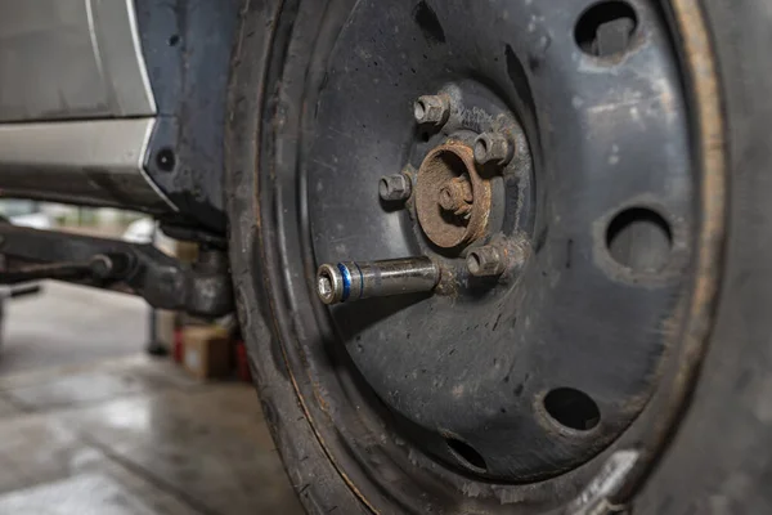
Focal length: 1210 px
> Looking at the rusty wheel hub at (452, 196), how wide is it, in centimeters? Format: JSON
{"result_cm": 6.2}
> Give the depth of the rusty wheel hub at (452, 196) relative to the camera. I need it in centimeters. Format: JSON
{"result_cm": 70.7}
